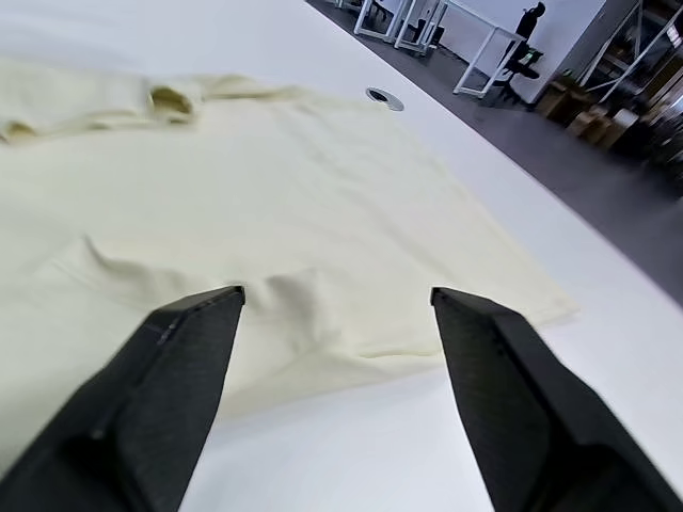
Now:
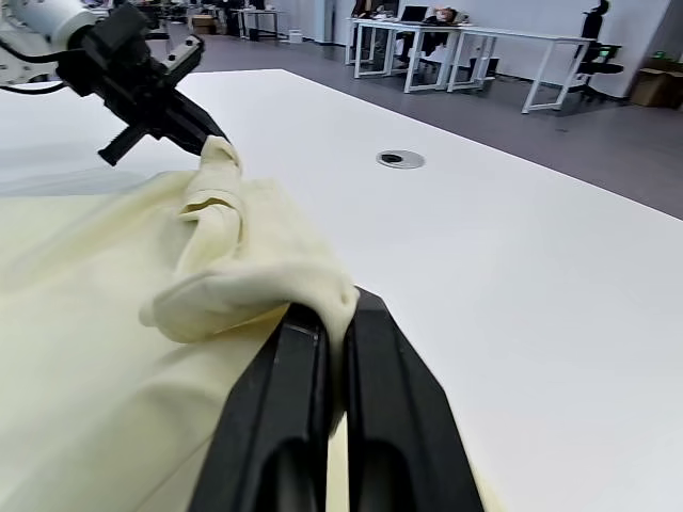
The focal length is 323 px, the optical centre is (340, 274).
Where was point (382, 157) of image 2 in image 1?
[370, 92]
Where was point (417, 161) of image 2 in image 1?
[399, 105]
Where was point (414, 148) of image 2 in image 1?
[394, 93]
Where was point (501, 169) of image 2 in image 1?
[458, 132]
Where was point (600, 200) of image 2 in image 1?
[520, 174]
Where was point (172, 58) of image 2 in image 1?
out of view
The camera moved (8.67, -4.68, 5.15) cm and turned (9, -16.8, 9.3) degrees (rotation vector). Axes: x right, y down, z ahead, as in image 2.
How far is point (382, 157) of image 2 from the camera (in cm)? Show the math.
Same point in image 1: (370, 92)
Lens distortion: small
Without the rotation = (370, 92) rotated by (-9, 16.8, -9.3) degrees = (438, 136)
Parallax in x = 438 - 382 = 56 px
Pixels from centre = 438 - 340 = 98 px
Depth = (focal length * move right - pixels from centre * move ahead) / parallax = (323 * 8.67 - 98 * 5.15) / 56 = (2800.41 - 504.7) / 56 = 2295.71 / 56 = 41.0 cm
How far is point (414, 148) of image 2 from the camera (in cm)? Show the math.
Same point in image 1: (394, 93)
Lens distortion: small
Without the rotation = (394, 93) rotated by (-9, 16.8, -9.3) degrees = (463, 130)
Parallax in x = 463 - 414 = 49 px
Pixels from centre = 463 - 340 = 123 px
Depth = (focal length * move right - pixels from centre * move ahead) / parallax = (323 * 8.67 - 123 * 5.15) / 49 = (2800.41 - 633.45) / 49 = 2166.96 / 49 = 44.2 cm
